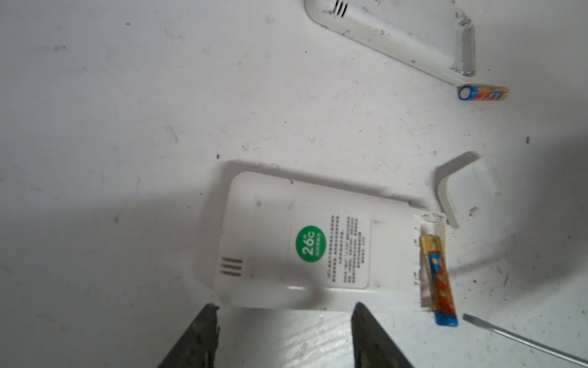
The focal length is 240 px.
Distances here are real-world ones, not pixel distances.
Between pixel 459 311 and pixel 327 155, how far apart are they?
123mm

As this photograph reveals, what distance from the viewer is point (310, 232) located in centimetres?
11.3

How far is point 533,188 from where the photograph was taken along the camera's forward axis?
19.9cm

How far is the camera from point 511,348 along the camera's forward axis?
16.9cm

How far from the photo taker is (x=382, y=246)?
0.125m

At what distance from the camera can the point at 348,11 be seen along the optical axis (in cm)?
14.1

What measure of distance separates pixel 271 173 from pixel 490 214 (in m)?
0.159

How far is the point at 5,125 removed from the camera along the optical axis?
0.090m

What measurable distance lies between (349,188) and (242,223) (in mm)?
66

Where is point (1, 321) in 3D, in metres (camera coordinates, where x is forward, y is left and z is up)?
(0.084, 0.105, -0.046)

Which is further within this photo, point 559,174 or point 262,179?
point 559,174

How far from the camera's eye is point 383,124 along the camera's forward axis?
15.5 cm

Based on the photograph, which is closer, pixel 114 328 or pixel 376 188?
pixel 114 328

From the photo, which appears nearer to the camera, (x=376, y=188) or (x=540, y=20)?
(x=376, y=188)

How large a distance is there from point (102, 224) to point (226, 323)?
0.217 ft

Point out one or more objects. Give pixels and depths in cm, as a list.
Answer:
- desk (87, 113): 10.0 cm

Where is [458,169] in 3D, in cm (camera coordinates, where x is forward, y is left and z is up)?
(16.3, -10.6, 0.9)

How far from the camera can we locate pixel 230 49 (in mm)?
125
